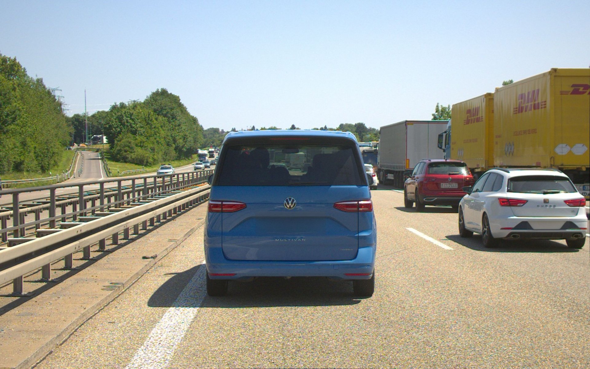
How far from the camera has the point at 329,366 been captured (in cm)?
789

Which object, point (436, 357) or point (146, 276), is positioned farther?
point (146, 276)

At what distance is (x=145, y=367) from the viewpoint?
7.77m

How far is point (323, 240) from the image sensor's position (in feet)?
35.6

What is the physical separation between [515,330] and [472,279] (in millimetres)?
4054

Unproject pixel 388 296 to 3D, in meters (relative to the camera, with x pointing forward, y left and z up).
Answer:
(11.88, -1.08, -1.29)

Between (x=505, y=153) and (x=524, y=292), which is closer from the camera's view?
(x=524, y=292)

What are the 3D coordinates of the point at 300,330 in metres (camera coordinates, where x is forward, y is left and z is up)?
(9.53, -0.07, -1.35)

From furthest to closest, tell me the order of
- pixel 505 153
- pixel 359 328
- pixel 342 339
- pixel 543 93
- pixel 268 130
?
1. pixel 505 153
2. pixel 543 93
3. pixel 268 130
4. pixel 359 328
5. pixel 342 339

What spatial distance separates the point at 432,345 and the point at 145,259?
24.1 feet

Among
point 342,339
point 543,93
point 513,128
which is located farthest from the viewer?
point 513,128

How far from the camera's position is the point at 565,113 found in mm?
28212

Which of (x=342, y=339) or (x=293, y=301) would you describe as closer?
(x=342, y=339)

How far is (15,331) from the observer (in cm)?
896

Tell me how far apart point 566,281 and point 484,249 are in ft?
15.9

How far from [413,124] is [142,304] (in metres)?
49.4

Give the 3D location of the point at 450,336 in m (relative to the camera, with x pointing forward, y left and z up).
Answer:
(9.17, -1.37, -1.35)

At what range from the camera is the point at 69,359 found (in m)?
8.10

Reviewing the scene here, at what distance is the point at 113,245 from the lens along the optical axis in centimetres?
1658

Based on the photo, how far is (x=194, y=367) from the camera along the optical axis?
7.81 metres

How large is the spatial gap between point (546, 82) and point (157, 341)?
22867 millimetres

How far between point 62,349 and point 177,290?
3.97 metres

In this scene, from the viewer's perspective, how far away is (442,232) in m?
22.5
